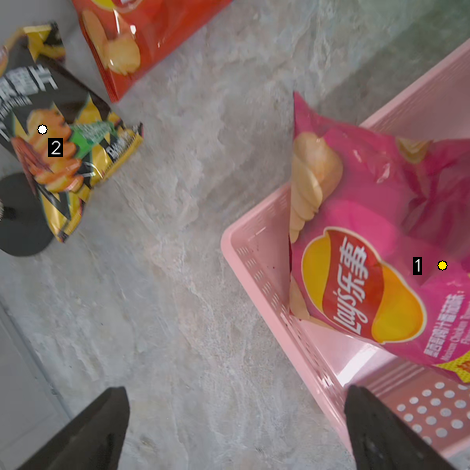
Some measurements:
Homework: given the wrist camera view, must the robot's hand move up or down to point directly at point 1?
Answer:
Up
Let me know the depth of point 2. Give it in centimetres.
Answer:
28.3 cm
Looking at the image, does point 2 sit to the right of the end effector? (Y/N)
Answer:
N
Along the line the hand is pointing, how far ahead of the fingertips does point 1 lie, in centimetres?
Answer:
6.2 cm
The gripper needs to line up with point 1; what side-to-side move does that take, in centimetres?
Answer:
11.3 cm to the right
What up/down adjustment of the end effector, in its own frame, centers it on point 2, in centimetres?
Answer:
6.4 cm up
